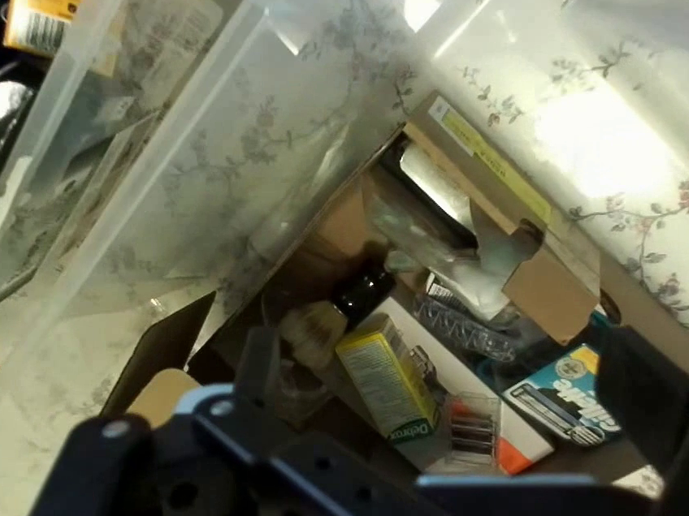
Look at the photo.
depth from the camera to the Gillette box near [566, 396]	42.7 cm
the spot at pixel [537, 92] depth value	42.4 cm
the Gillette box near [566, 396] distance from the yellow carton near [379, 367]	13.9 cm
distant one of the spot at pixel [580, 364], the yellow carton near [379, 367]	the yellow carton near [379, 367]
